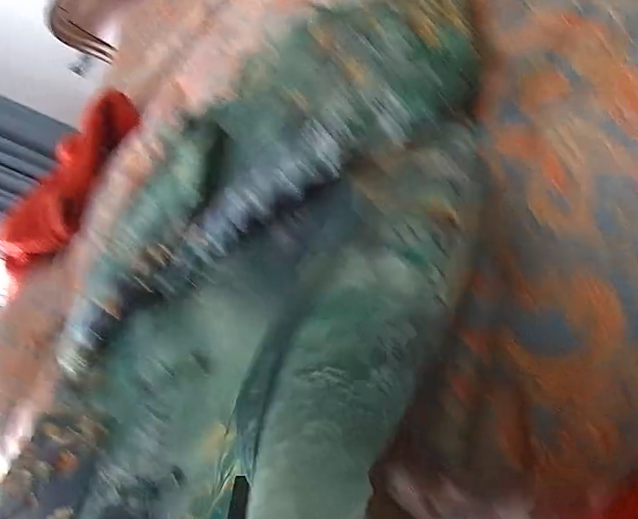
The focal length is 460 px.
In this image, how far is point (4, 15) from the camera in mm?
1745

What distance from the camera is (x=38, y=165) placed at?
2.284 metres

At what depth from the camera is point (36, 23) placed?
72.72 inches

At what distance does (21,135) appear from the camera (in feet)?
7.285
